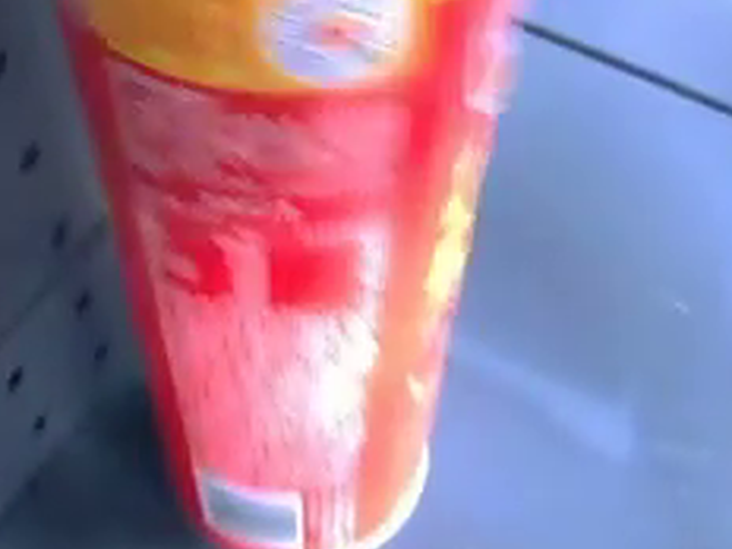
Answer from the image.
From where this photo was taken, how far away is the point at 339,433 in inches? Just the number.

7.4

closer to camera: the point at 272,534 or the point at 175,298?

point at 175,298

The point at 253,440 closer than the point at 93,342? (yes/no)

yes

Depth of the point at 269,427 from the viewer in inches? Just the number.

7.2

Range to the point at 377,282 in inches? Just the number.

6.0

Estimate the distance that separates the point at 269,427 and the point at 272,534. In inches, please. Just the number.

2.0

